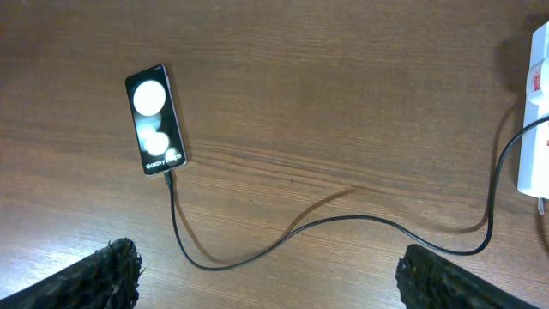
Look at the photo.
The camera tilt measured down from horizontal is 78 degrees.
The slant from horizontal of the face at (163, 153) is 1 degree.
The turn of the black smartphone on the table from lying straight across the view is 74 degrees.
